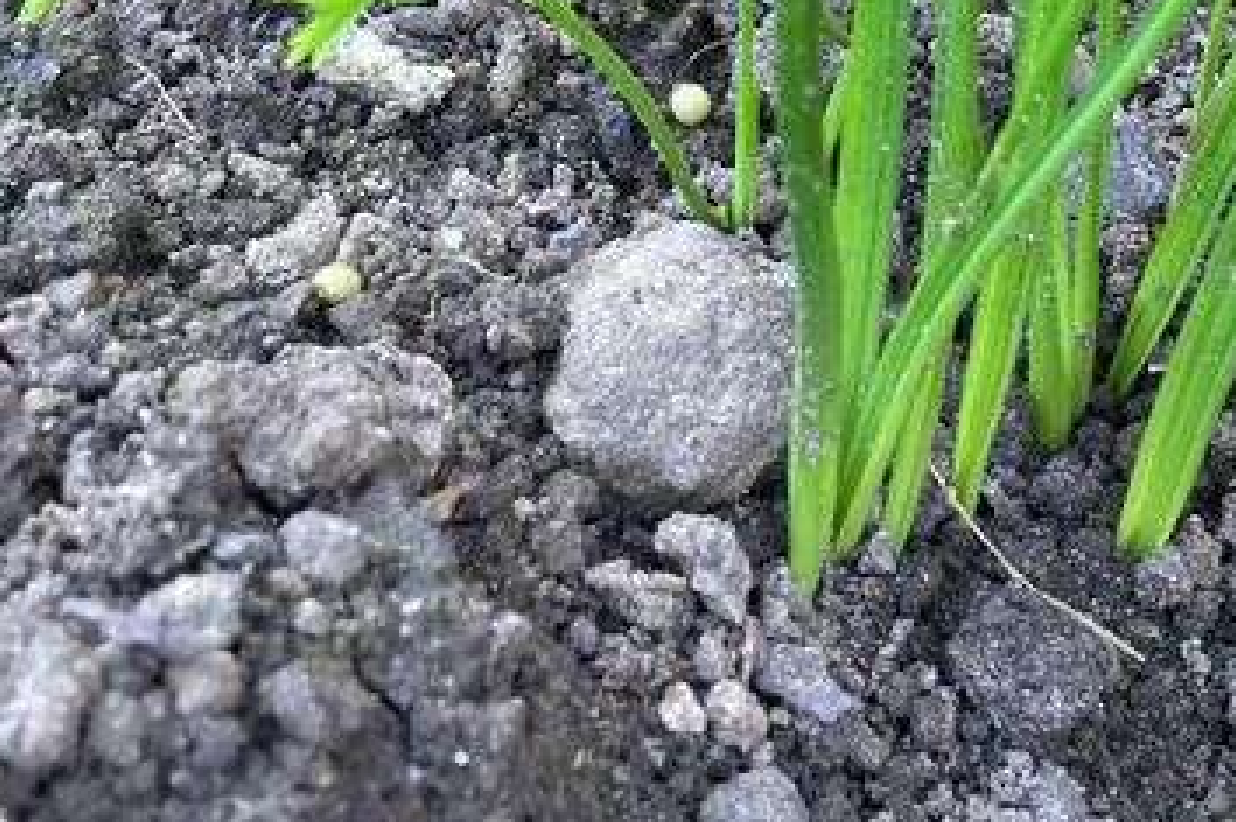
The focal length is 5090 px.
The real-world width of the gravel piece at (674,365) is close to 2.7 cm.
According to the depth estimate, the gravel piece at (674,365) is 60.5 cm from the camera.
